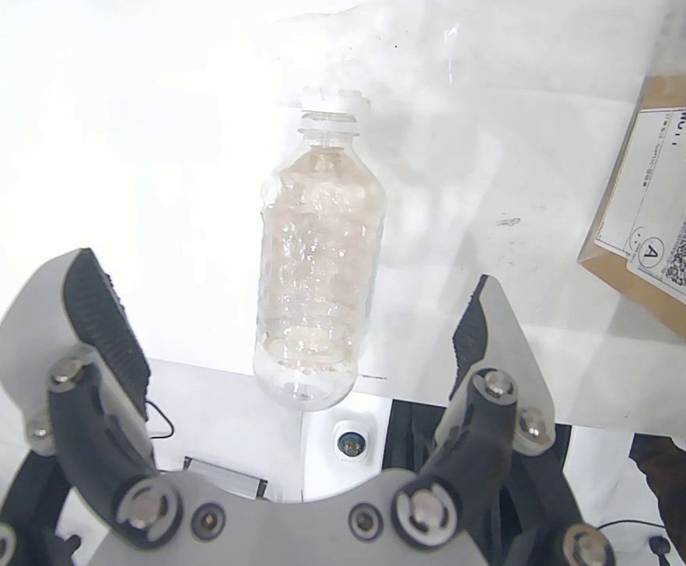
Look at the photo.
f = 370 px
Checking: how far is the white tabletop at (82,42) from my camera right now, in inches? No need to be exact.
Estimated at 8 in.
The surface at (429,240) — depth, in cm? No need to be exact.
That's 25 cm.
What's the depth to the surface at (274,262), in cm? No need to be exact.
The depth is 20 cm.
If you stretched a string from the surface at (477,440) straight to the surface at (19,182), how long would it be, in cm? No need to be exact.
I'd say 32 cm.
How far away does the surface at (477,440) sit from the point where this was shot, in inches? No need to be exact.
The surface at (477,440) sits about 3 in away.
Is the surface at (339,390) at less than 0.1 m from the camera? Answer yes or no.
no
